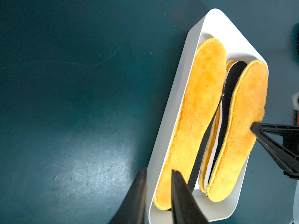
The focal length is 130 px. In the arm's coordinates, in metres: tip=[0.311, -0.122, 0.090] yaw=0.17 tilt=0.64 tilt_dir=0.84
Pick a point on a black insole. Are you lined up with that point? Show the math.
Black insole: pixel (235, 73)
Where the gripper would land if lowered vertically: (129, 143)
Gap right in the picture ≈ 0.163 m
Gap up in the picture ≈ 0.089 m
Picture right, in the arm's axes = (cos(yaw), sin(yaw)) = (cos(0.17), sin(0.17)) = (0.986, 0.169)
Picture up, in the arm's axes = (-sin(yaw), cos(yaw)) = (-0.169, 0.986)
Move = gap right · picture right + gap up · picture up = 0.163 · (0.986, 0.169) + 0.089 · (-0.169, 0.986) = (0.146, 0.115) m
Goal = tip + move = (0.311, -0.122) + (0.146, 0.115) = (0.457, -0.007) m
Distance to move = √(0.146² + 0.115²) = 0.186 m
Lined up (within 0.02 m)? 0.186 ≥ 0.02, so no
